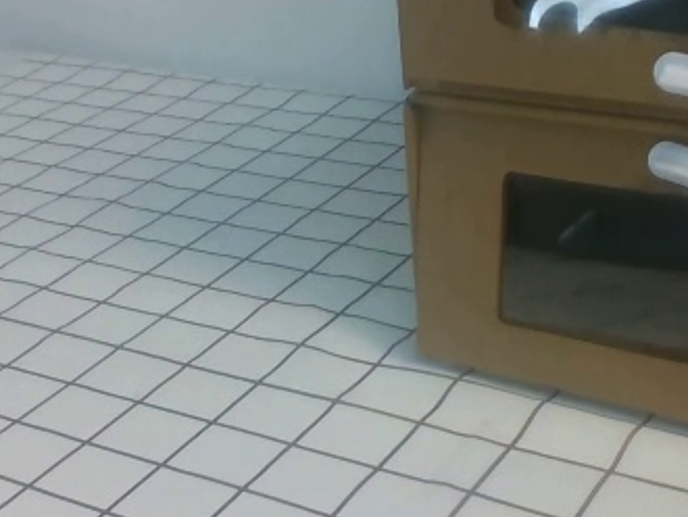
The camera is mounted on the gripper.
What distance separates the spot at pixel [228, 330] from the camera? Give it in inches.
About 27.9 in

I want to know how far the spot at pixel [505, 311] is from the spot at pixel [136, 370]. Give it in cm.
About 20.6 cm

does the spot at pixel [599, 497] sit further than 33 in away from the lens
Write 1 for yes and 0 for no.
0

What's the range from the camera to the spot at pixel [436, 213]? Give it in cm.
About 60.2 cm

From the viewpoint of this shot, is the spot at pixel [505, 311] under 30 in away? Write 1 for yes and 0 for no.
1

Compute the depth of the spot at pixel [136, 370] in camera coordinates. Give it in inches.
About 26.7 in

